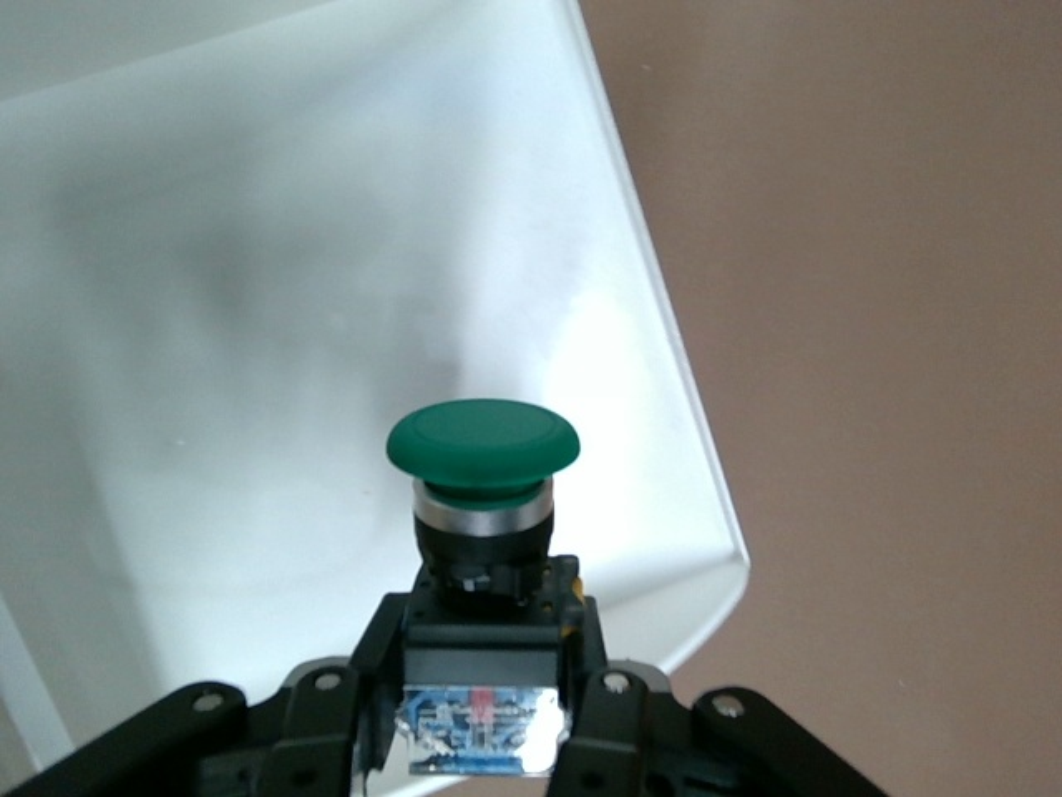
| required jaw opening for the tiny green-capped push button at (482,449) | 4.0 centimeters |
| the tiny green-capped push button at (482,449) z-depth | 13.3 centimeters |
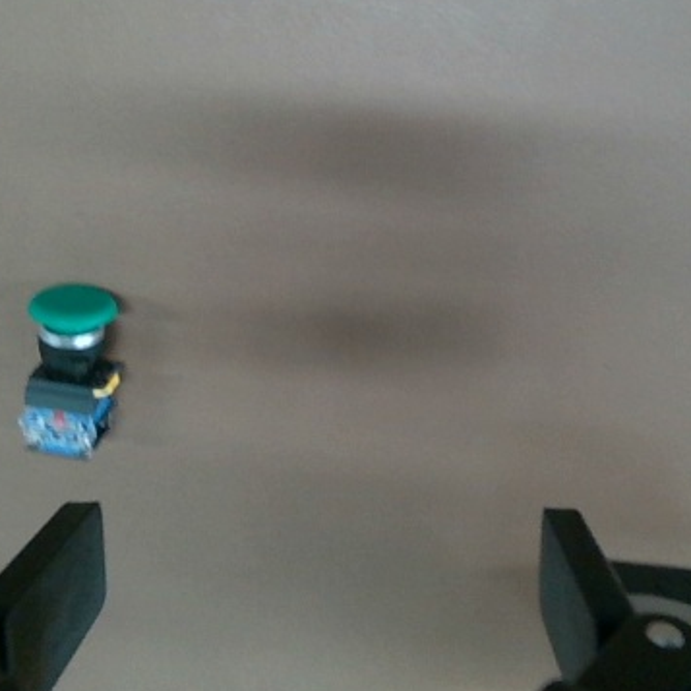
| required jaw opening for the green-capped button at (66,308) | 3.8 centimeters |
| the green-capped button at (66,308) z-depth | 34.2 centimeters |
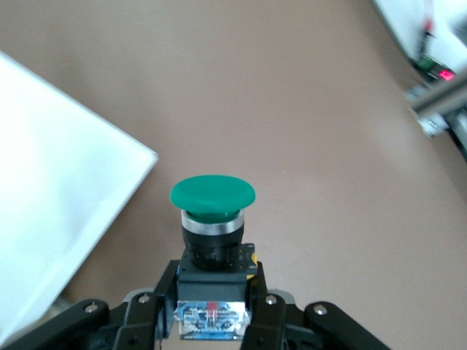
| the tiny green-capped push button at (213,198) z-depth | 12.8 centimeters |
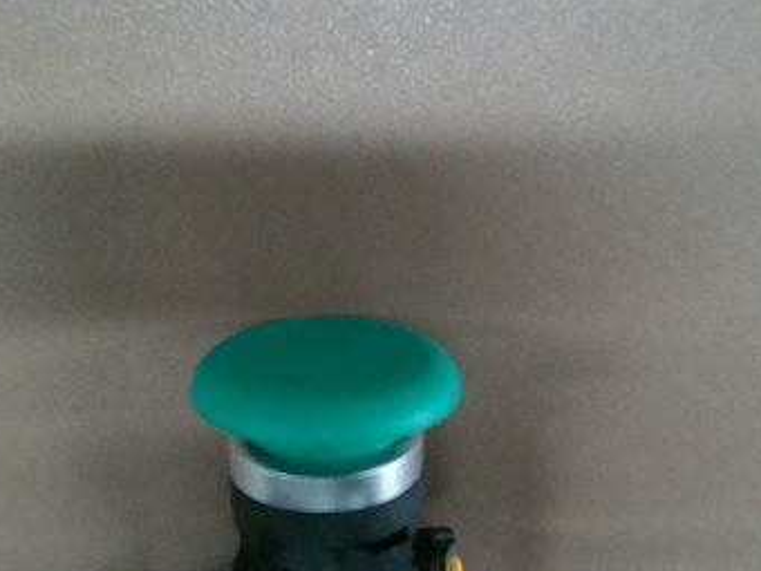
| the tiny green-capped push button at (321,392) z-depth | 12.2 centimeters |
